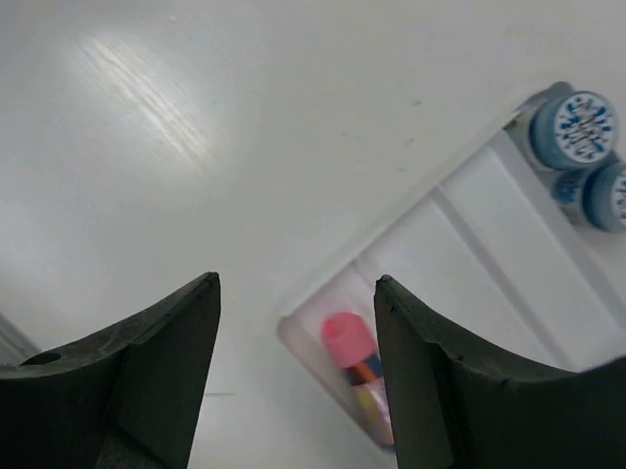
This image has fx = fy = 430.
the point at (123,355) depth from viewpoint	7.8 cm
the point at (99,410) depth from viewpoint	6.7 cm
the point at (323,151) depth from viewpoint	39.3 cm
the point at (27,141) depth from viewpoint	35.4 cm
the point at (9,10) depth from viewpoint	34.7 cm
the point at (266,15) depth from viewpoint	37.9 cm
